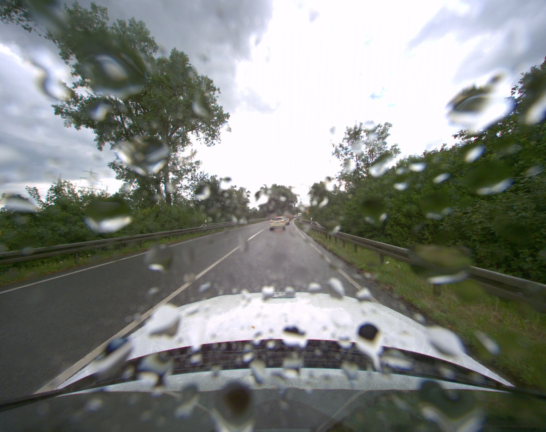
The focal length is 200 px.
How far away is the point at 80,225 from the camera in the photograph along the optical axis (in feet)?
28.7

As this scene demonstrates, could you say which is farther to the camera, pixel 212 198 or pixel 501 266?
pixel 212 198

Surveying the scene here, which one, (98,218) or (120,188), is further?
(120,188)

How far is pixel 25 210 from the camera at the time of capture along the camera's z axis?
26.0ft

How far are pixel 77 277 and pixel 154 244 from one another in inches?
242

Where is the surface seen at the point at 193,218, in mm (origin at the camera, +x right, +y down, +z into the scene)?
(-8765, 360, 21572)

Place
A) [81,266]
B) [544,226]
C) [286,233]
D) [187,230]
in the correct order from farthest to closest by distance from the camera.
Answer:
[286,233]
[187,230]
[81,266]
[544,226]

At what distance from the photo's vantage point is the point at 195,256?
795cm

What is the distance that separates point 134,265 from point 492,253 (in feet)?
31.2

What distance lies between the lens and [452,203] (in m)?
6.31

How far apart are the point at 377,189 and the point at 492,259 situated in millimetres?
6284

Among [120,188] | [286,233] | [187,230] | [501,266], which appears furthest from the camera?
[120,188]

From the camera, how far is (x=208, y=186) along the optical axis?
34.5 metres

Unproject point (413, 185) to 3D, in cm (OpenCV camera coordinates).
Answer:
(545, -115, 813)

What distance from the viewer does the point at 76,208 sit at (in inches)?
358

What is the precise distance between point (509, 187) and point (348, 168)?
54.6 feet

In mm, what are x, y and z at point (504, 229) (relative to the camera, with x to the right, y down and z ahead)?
(4389, 285, 3941)

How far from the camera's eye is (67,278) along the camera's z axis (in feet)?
17.4

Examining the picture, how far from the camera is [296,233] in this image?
1735 centimetres

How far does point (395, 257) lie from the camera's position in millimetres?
4804

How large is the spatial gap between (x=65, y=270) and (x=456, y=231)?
37.0 ft

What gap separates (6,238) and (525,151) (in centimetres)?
1434

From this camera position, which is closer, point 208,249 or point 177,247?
point 208,249
